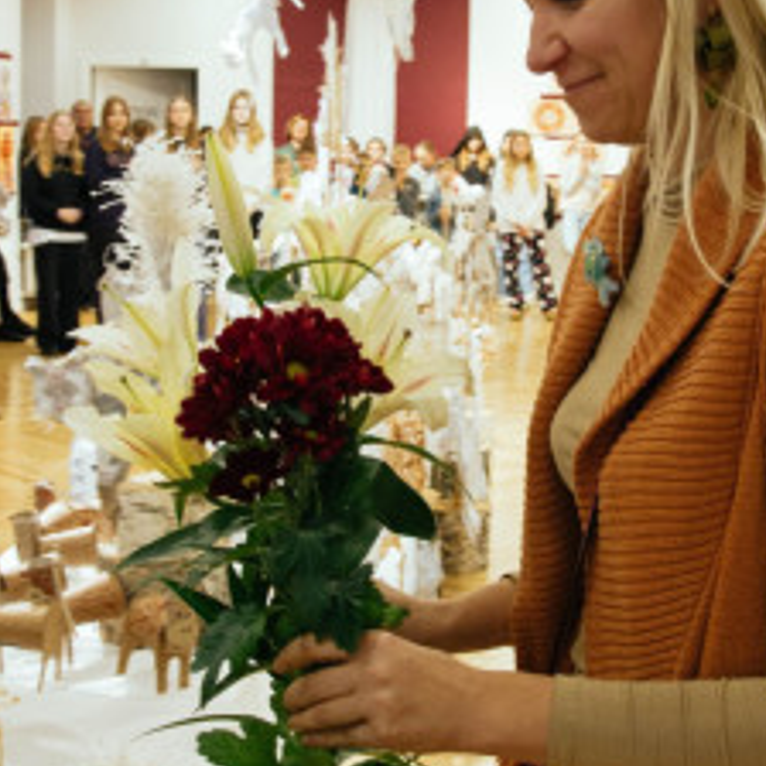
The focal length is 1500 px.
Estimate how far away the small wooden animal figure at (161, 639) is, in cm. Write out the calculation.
Endpoints: (157, 586), (157, 692)
Real span ≈ 16.0 cm
Apparent span = 692 − 586 = 106 px
Depth = focal length × real span ÷ apparent span = 1500 × 16.0 ÷ 106 = 226.4 cm
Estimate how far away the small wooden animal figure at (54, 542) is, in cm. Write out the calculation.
Endpoints: (12, 534), (97, 539)
Real span ≈ 14.7 cm
Apparent span = √((97 − 12)² + (539 − 534)²) = 85 px
Depth = focal length × real span ÷ apparent span = 1500 × 14.7 ÷ 85 = 259.4 cm
